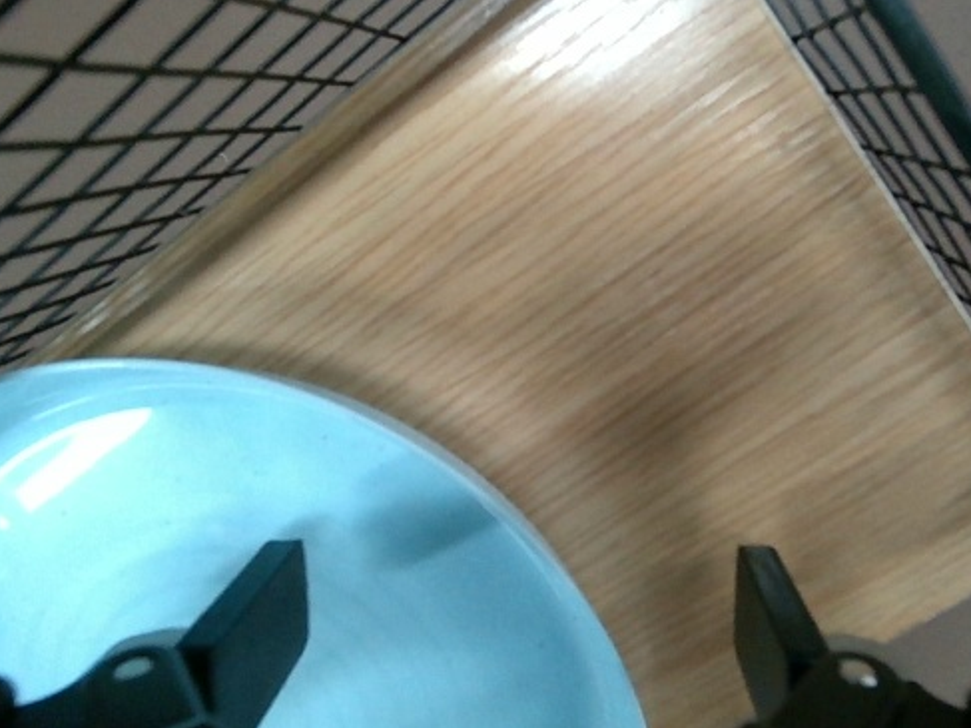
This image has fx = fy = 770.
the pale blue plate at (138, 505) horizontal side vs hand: left
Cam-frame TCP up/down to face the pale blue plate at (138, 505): up
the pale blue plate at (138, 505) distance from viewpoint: 0.16 metres
